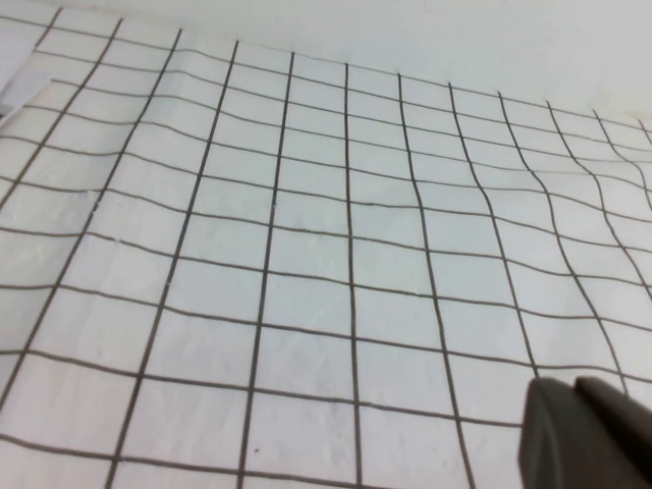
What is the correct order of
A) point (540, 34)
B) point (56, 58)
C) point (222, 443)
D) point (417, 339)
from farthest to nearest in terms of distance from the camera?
1. point (540, 34)
2. point (56, 58)
3. point (417, 339)
4. point (222, 443)

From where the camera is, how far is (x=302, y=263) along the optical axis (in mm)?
369

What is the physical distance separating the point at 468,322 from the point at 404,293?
0.041 m

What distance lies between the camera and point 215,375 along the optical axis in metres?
0.297

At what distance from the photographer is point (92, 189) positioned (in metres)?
0.369

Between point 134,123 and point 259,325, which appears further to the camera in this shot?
point 134,123

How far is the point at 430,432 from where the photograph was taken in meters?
0.305

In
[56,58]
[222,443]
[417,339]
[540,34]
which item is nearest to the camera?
[222,443]

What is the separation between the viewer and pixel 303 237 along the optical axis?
386 millimetres

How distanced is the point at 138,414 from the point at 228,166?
0.198 metres

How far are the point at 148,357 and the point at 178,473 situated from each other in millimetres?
60

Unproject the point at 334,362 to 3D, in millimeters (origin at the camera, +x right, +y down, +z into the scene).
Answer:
(5, 54, 321)

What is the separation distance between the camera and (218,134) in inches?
17.48

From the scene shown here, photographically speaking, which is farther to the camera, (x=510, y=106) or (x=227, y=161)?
(x=510, y=106)

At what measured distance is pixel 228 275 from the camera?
0.346 meters

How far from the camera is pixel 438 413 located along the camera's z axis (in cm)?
31.5

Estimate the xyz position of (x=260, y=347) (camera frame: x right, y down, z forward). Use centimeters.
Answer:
(-3.3, 4.6, 31.6)

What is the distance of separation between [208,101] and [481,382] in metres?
0.289

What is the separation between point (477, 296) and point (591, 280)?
98mm

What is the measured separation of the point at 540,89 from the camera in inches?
24.53

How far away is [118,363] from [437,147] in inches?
12.69

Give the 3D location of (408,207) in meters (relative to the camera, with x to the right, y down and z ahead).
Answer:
(0.059, -0.036, 0.437)

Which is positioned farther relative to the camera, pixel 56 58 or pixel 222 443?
pixel 56 58
